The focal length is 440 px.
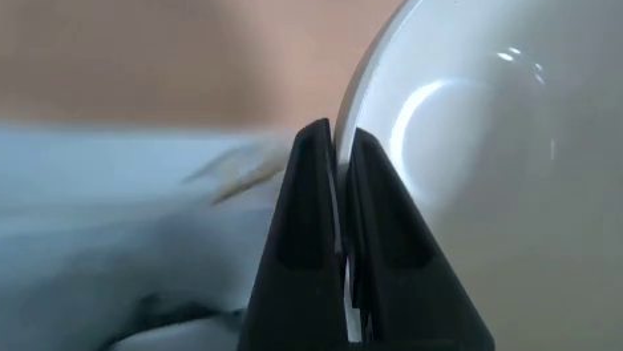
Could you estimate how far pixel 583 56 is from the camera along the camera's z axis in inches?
6.29

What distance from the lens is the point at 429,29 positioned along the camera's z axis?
14.3cm

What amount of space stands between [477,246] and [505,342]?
36mm

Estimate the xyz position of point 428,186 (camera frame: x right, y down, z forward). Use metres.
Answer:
(0.047, 0.004, 0.173)

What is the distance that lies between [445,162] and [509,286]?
55 millimetres

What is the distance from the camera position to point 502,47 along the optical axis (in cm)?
16.0

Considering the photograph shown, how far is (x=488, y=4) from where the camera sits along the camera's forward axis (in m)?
0.143

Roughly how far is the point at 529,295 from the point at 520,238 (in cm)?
2.2

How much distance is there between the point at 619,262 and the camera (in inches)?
6.71

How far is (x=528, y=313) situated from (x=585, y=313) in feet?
0.070

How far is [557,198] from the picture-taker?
178mm

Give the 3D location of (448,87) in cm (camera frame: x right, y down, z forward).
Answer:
(5.3, -3.4, 16.6)

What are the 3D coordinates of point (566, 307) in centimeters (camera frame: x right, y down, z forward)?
(9.9, 5.1, 16.9)

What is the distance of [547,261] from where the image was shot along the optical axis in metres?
0.176

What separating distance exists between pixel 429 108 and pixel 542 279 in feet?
0.269

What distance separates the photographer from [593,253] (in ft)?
0.570

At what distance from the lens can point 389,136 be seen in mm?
163
